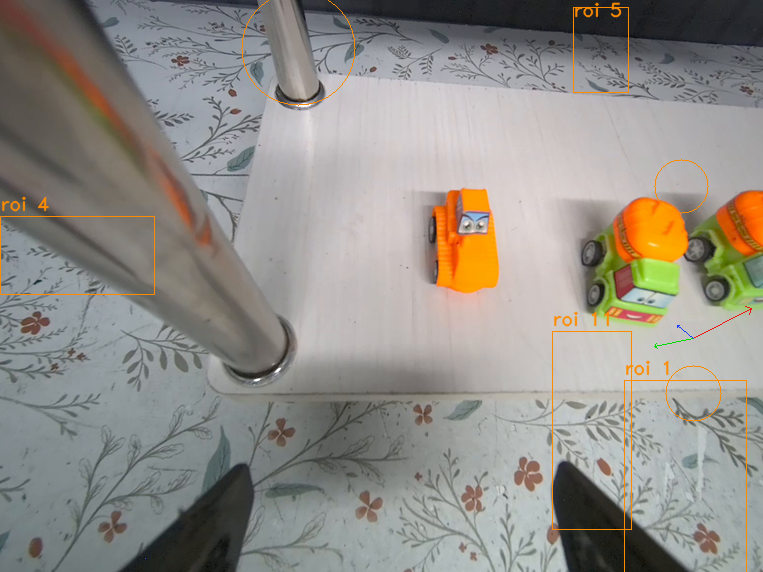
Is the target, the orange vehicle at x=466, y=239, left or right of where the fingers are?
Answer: right
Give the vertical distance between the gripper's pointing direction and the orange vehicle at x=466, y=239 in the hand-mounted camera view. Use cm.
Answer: 4.2 up
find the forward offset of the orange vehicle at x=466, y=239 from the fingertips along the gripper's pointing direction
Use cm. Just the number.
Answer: 8.0
